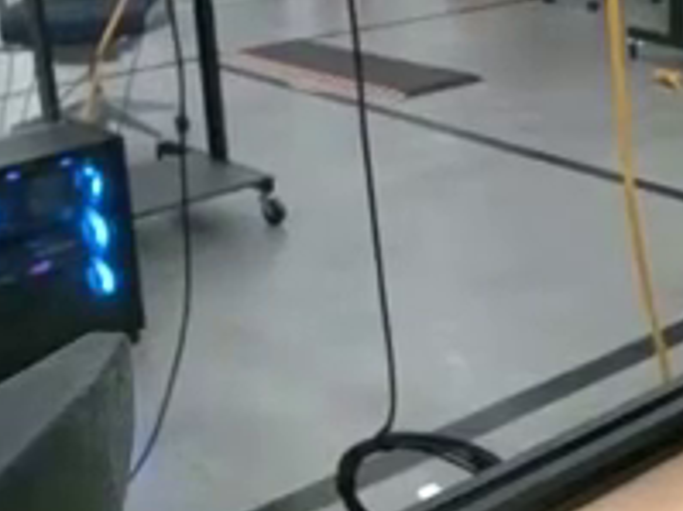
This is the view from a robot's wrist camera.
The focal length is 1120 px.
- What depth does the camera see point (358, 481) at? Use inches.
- Roughly 64.8 inches from the viewpoint.
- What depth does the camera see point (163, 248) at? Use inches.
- Roughly 101.0 inches from the viewpoint.
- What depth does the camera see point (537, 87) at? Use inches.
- Roughly 139.2 inches from the viewpoint.
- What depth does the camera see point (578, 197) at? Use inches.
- Roughly 103.3 inches from the viewpoint.
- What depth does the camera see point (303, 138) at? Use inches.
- Roughly 128.7 inches from the viewpoint.
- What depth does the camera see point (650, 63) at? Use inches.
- Roughly 144.1 inches from the viewpoint.
